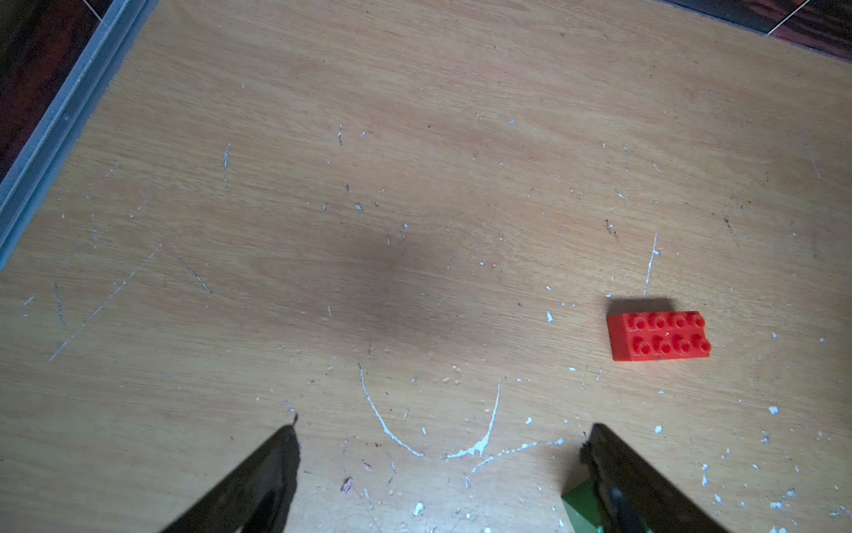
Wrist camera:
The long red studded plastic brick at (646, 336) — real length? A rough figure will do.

Approximately 7 cm.

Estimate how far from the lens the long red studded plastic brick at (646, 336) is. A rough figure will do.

It's roughly 22 cm from the lens.

